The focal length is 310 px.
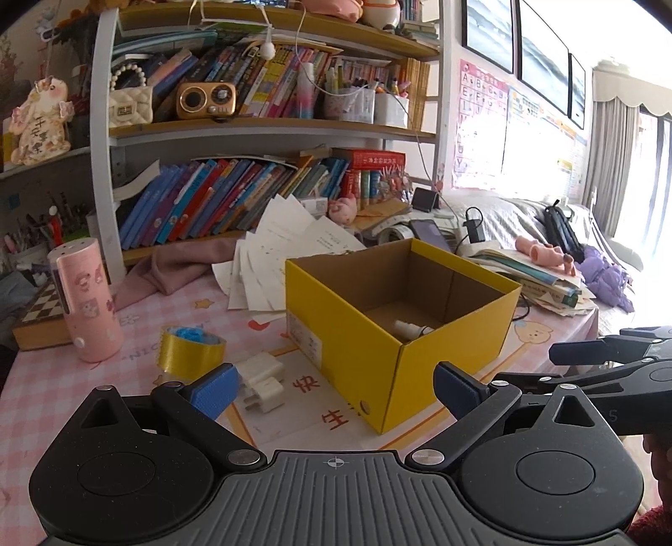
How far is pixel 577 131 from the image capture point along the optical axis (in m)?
2.040

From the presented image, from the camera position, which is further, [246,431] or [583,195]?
[583,195]

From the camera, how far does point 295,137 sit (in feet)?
2.901

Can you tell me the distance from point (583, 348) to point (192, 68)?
840 millimetres

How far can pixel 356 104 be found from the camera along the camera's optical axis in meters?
0.700

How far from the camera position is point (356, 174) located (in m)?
0.915

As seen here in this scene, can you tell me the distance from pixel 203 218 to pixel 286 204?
0.212 metres

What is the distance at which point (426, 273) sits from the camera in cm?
51.1

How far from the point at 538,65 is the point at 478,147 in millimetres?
1022

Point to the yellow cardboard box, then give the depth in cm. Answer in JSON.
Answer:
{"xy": [357, 336], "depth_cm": 29.7}

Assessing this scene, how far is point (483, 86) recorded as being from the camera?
50.37 inches

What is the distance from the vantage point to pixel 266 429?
0.980 ft

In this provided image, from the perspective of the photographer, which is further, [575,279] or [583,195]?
[583,195]

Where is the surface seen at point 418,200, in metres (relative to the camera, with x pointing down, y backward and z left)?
(-0.271, -0.908, -0.248)

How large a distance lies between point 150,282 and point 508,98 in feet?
6.520

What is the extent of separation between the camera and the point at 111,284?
55.5 centimetres

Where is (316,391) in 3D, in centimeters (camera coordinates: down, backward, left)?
(12.0, -35.7, 2.5)

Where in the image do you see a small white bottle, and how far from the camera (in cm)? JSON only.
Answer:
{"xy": [410, 328], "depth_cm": 44.1}

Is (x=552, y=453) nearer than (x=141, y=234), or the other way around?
(x=552, y=453)

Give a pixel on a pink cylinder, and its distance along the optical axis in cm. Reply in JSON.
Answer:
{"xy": [86, 305], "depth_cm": 31.7}
